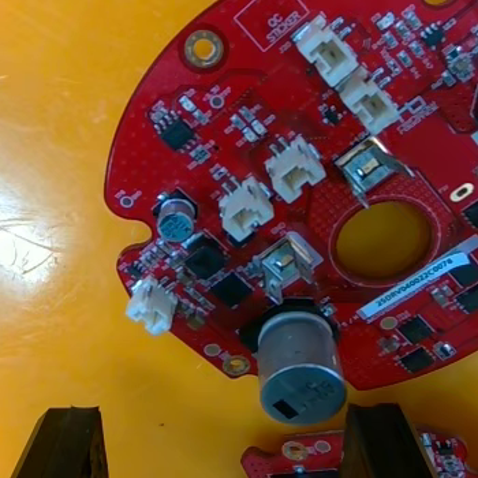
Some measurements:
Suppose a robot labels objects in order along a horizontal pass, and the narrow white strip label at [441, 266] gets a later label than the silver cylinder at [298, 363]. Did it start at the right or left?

left

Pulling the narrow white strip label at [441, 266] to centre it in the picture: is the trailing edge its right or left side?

right

